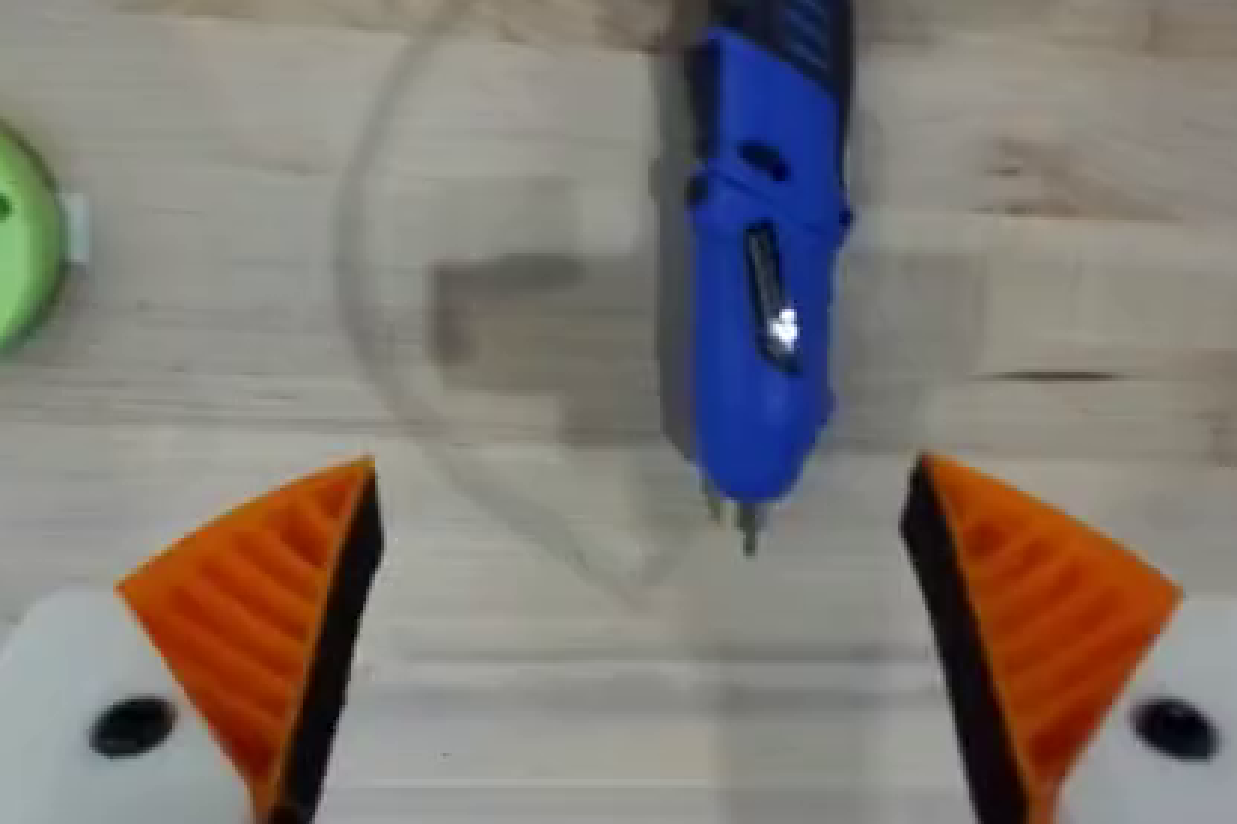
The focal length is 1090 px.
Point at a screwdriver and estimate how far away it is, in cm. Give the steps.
Pixel: (762, 203)
Edges: (688, 236), (843, 236)
Span in pixels = 843 - 688 = 155 px
True span ≈ 5.0 cm
Distance = focal length * true span / span in pixels = 1090 * 5.0 / 155 = 35.2 cm
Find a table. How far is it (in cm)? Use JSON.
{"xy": [1208, 188], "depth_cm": 39.2}
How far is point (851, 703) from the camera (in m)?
0.441
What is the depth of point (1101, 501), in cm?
42.5
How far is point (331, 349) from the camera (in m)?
0.379
